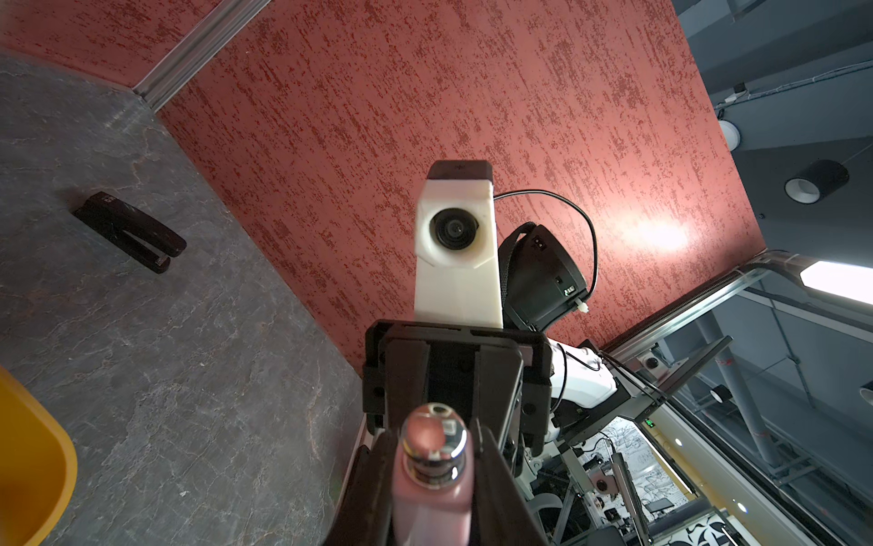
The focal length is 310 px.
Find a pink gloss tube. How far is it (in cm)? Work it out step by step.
Position in the image: (432, 478)
Endpoints: (392, 474), (473, 474)
Size in pixels = 473 - 392 = 81 px
Actual size ~ 1.9 cm
Depth = focal length * actual size / size in pixels = 310 * 1.9 / 81 = 7.3 cm
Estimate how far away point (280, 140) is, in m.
0.66
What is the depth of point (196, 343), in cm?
40.8
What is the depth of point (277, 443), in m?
0.43
